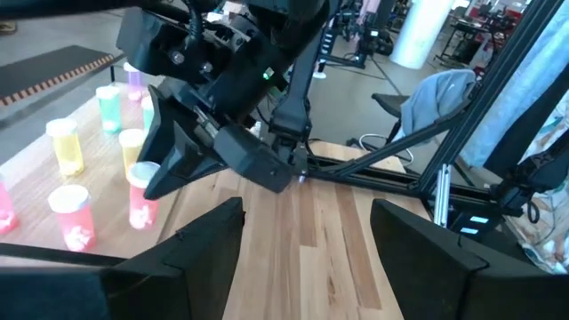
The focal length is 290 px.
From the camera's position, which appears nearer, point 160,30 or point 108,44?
point 160,30

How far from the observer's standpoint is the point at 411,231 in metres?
0.079

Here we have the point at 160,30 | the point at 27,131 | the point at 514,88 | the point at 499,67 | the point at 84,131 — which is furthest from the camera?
the point at 514,88

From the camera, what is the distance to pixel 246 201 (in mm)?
579

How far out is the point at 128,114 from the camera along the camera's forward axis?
0.466 meters

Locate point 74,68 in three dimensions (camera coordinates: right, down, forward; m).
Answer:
(-2.011, -0.887, 2.701)

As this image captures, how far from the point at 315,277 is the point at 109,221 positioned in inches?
12.42

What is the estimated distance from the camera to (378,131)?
2.849 m

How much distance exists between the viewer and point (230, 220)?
8.6 cm

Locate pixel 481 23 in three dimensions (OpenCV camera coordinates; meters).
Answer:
(3.468, -2.468, 5.061)

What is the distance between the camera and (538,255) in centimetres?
198.3

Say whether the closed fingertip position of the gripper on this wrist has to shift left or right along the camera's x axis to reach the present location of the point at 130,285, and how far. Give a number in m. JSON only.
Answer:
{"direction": "left", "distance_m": 0.031}

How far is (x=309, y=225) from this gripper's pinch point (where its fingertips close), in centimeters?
46.8

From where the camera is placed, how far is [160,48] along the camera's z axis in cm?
19.6

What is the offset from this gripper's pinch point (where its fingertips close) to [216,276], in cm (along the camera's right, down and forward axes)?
(-2.8, 1.1, -3.4)

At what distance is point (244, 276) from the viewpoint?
0.443 metres

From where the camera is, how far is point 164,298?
0.158ft

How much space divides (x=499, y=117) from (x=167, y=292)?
129.33 inches

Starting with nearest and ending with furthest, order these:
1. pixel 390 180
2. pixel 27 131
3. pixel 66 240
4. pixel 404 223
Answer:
pixel 404 223
pixel 66 240
pixel 390 180
pixel 27 131

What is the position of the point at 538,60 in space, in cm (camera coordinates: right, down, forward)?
(213.4, -86.0, 241.3)

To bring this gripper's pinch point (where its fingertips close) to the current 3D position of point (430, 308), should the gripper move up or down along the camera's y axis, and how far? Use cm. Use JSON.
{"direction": "down", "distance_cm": 1.8}

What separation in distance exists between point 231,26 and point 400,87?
4391 mm

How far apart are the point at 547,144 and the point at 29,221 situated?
10.706 ft

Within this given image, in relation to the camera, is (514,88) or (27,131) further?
(514,88)

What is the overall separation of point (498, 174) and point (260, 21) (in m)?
3.343

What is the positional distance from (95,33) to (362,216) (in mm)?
4180
